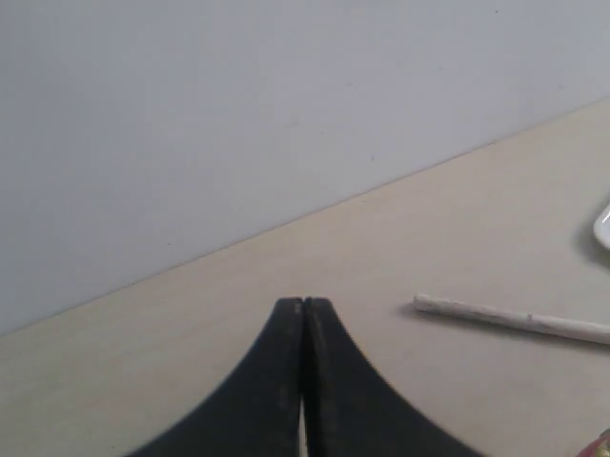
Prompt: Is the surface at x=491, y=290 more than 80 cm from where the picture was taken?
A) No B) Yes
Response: A)

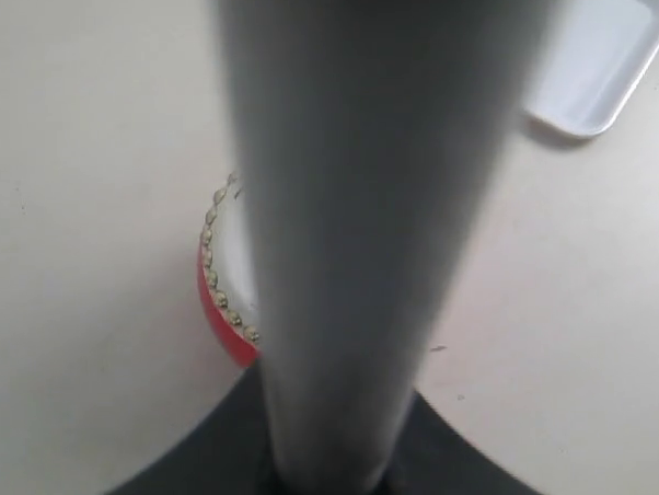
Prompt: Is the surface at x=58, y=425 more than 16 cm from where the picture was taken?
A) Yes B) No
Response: A)

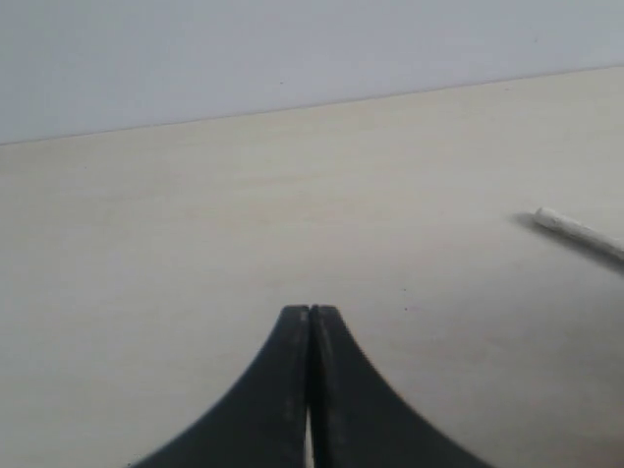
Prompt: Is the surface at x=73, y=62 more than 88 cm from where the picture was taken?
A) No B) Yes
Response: A)

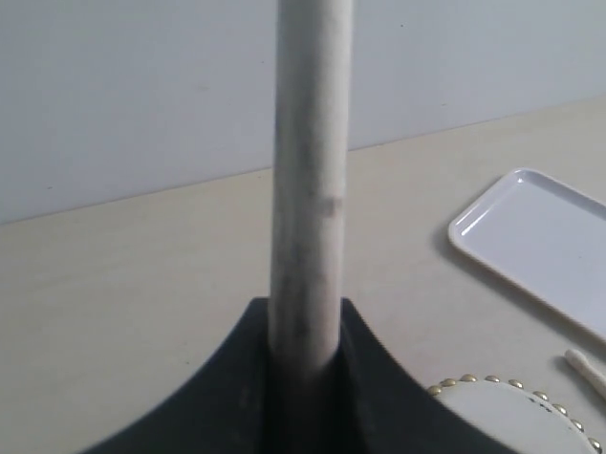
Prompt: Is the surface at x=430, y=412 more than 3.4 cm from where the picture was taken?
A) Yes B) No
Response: A)

